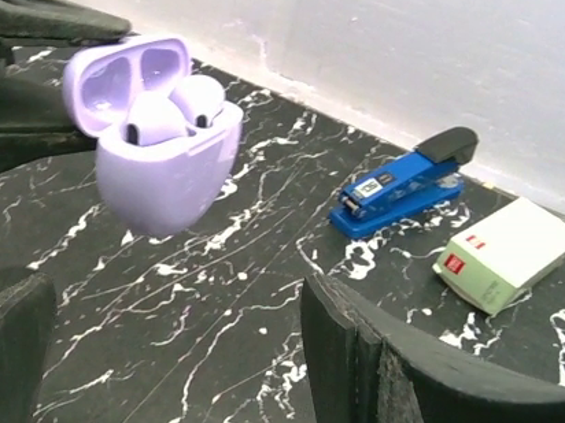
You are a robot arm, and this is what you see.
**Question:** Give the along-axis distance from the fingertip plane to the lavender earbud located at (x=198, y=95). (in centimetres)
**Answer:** 3.3 cm

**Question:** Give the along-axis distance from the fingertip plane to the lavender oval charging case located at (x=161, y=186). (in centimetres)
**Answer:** 0.7 cm

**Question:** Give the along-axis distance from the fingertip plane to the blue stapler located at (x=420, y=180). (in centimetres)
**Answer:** 23.0 cm

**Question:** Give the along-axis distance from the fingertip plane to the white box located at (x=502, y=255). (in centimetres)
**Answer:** 14.3 cm

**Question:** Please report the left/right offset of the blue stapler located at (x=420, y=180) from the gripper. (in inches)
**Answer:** Right by 7.5 in

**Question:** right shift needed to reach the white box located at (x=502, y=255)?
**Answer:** Yes

